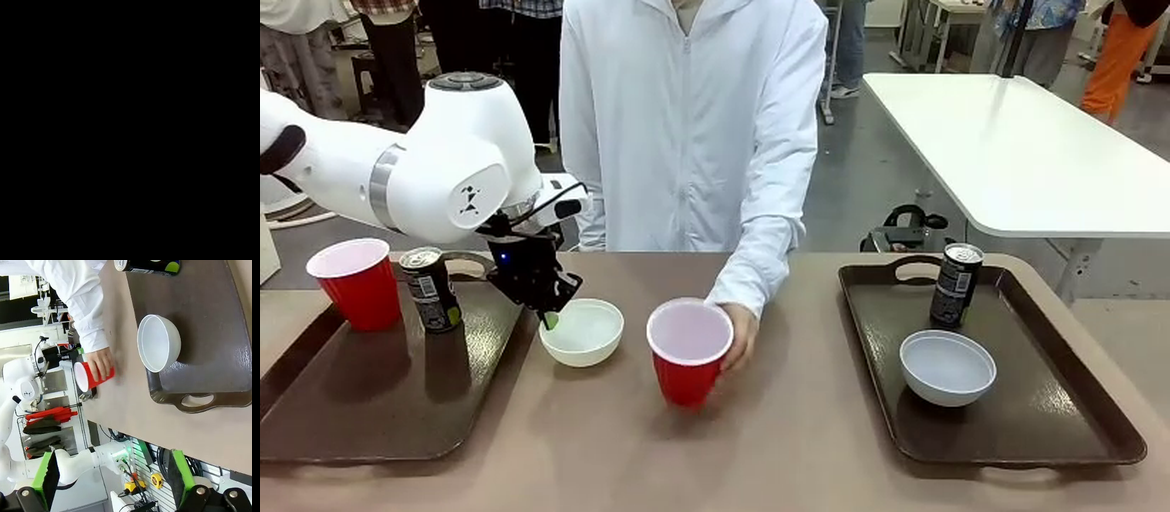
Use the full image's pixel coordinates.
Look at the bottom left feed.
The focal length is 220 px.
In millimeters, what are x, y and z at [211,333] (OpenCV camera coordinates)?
(145, -89, 351)

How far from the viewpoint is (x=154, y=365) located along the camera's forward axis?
17.82 inches

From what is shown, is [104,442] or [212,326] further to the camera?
[104,442]

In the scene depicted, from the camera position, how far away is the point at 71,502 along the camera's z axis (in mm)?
4327

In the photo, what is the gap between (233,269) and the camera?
278 millimetres

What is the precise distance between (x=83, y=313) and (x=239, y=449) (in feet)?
1.678

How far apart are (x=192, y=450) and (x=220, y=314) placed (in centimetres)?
28.3

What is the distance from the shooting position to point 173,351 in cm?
38.5

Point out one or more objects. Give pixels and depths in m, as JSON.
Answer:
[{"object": "red cup", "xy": [89, 376], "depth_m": 0.676}]

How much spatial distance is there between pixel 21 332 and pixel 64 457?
3970mm

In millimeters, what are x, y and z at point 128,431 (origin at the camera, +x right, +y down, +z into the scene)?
(10, 155, 747)

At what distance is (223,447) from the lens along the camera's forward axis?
14.43 inches

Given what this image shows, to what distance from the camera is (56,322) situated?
11.986 ft

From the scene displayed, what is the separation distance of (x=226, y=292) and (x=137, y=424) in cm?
47.2

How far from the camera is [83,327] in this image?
61.6 cm

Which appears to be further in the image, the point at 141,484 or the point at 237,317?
the point at 141,484

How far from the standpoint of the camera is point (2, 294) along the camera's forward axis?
4038 millimetres
